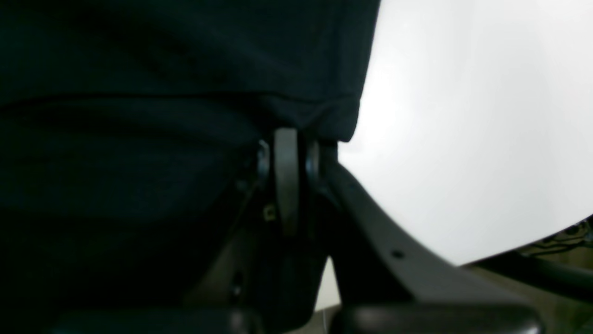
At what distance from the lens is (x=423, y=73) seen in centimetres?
15.6

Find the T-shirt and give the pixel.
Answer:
[162, 93]

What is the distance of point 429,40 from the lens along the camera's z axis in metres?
0.16

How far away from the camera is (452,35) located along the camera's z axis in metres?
0.16

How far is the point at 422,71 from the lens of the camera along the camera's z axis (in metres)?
0.16

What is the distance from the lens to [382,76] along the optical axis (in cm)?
14.9

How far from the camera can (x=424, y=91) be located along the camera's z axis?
0.16m

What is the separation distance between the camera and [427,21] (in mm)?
157

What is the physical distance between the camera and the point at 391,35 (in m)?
0.15
